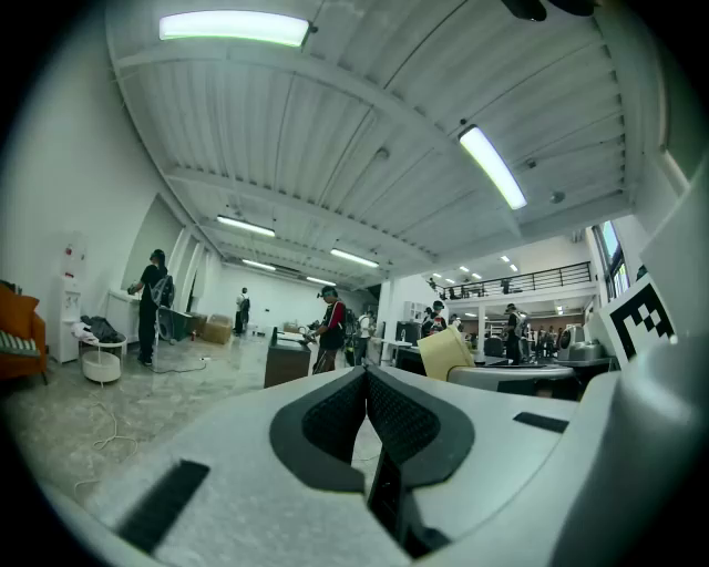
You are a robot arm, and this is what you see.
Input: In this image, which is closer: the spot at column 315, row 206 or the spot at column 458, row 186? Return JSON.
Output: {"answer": "spot at column 458, row 186"}
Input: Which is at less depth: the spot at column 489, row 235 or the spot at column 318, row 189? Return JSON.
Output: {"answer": "spot at column 318, row 189"}
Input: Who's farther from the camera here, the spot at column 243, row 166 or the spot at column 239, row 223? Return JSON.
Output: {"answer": "spot at column 239, row 223"}
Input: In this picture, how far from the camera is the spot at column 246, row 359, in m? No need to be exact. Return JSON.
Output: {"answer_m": 3.0}
